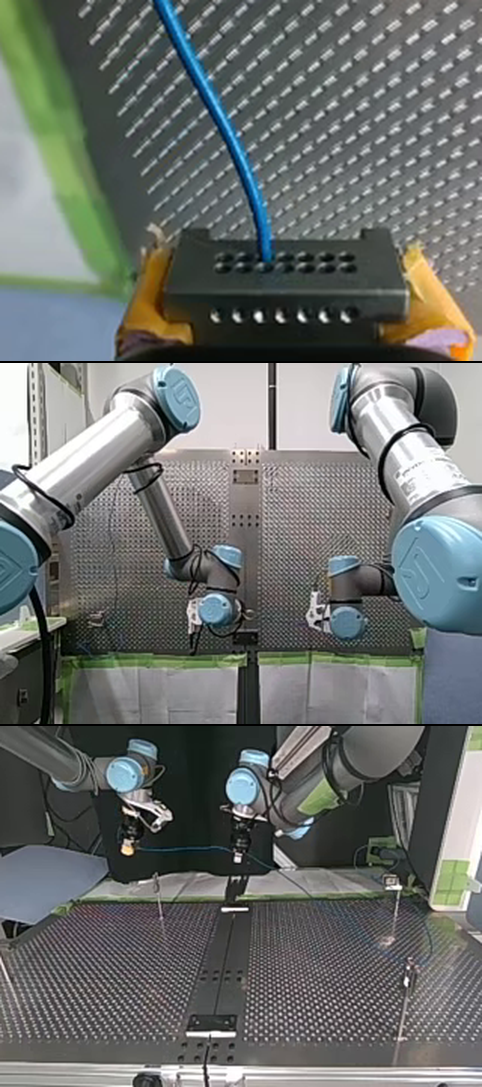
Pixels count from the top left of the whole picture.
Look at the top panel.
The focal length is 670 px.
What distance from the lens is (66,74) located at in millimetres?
468

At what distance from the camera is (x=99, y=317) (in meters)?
0.707

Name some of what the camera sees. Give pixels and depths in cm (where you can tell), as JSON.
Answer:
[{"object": "dark connector", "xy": [283, 279], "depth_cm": 12.4}, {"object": "blue cable", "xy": [187, 59]}]

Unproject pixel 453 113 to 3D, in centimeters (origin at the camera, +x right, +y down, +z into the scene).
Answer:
(13.7, -4.3, 42.7)

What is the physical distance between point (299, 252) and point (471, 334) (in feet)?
0.116

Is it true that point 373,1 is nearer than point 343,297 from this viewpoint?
No

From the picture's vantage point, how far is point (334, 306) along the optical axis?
120 millimetres

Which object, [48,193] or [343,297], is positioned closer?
[343,297]

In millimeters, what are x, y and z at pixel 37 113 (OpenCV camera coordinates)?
(-148, -49, 501)

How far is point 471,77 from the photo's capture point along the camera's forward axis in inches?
15.96

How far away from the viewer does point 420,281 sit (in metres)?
0.129

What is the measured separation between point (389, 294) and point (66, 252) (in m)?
0.546

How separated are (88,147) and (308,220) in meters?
0.177

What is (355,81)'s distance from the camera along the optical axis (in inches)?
16.60

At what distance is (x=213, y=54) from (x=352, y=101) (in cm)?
9.4

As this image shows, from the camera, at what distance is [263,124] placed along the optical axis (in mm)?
463

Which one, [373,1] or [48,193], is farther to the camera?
[48,193]

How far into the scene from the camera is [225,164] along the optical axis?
1.641 feet
